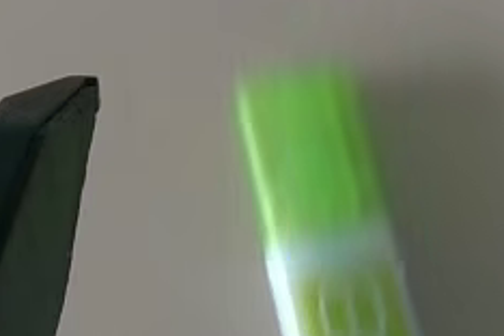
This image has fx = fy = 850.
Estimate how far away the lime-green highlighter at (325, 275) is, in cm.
16.1
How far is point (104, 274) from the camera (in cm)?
16.8
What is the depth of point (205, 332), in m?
0.17
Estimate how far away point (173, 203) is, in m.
0.17
